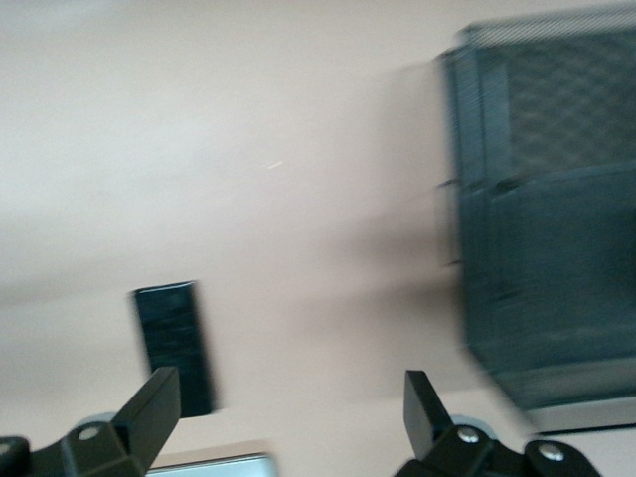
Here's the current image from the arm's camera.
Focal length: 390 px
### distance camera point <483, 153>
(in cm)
Maybe 33.7 cm.

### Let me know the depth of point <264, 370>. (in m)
Its depth is about 0.447 m.

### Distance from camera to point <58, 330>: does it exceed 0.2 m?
Yes.

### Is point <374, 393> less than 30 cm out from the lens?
No.

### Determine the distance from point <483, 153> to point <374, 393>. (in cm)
Close to 29.1 cm.

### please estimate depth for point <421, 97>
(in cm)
Point <421, 97> sits about 40.4 cm away.

